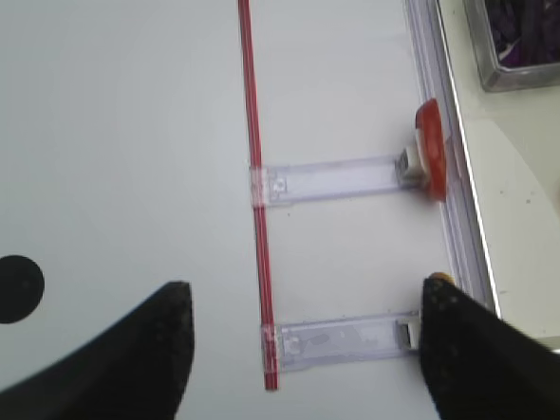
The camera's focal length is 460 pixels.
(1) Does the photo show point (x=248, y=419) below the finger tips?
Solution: yes
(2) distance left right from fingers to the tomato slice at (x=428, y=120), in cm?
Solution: right: 9.9
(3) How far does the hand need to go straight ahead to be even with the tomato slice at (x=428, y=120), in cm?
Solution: 26.1
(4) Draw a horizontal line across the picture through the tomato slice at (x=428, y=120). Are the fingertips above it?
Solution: no
